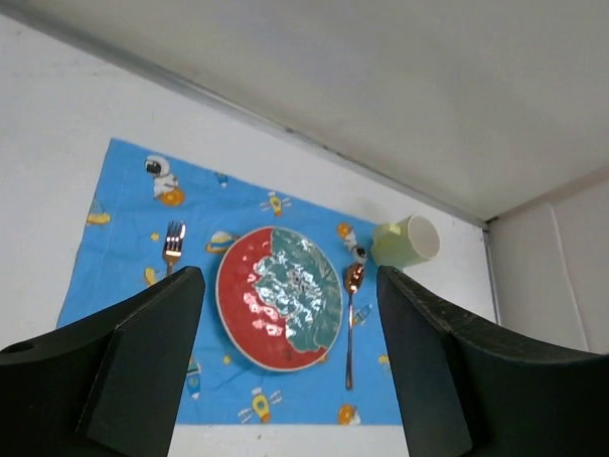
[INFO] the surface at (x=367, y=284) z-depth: 714 mm
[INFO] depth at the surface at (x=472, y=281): 896 mm
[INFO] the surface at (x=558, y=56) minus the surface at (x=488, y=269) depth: -368 mm
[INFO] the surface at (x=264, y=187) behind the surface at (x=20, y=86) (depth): 158 mm
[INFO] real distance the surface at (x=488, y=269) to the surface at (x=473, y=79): 501 mm
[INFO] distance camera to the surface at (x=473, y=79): 628 mm
